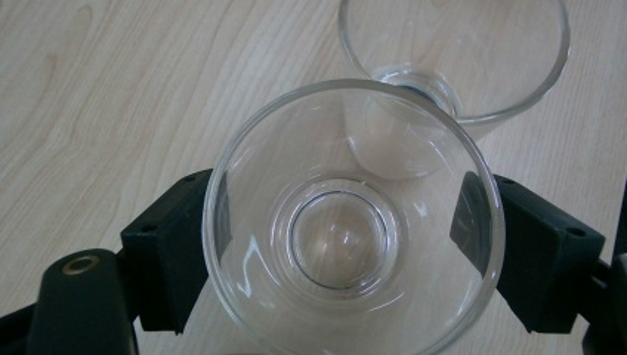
The spot at pixel (158,62) sits 8.0 inches from the camera.
The distance from the camera to the spot at pixel (234,124) comes out to 7.5 inches.
From where the picture was taken, the spot at pixel (522,120) is about 7.1 inches away.
The spot at pixel (493,36) is at a depth of 7.6 inches.
The spot at pixel (336,19) lies at roughly 8.1 inches from the camera.
